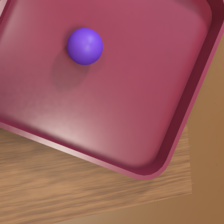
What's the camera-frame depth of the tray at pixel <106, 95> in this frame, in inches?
Approx. 14.0 inches
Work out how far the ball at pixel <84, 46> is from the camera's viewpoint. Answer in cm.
Approx. 30.5 centimetres
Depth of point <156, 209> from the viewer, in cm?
Approx. 39.2 centimetres
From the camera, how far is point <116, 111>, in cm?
Approx. 36.2 centimetres
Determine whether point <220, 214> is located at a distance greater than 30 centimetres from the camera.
Yes
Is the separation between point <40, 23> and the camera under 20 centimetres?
No
